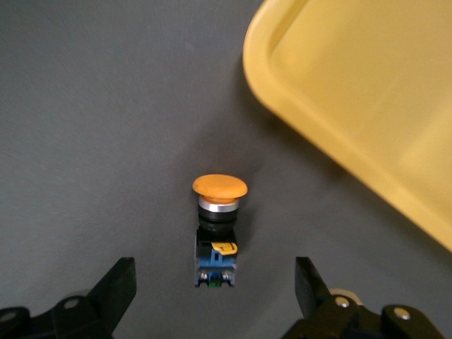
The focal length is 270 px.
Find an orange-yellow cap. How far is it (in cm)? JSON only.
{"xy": [220, 188], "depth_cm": 18.3}
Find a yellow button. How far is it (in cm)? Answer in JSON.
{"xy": [227, 248], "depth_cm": 18.7}
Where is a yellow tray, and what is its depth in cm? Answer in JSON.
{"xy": [355, 72], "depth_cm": 20.6}
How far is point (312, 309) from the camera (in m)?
0.12
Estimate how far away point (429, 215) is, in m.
0.21
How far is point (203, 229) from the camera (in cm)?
19.7
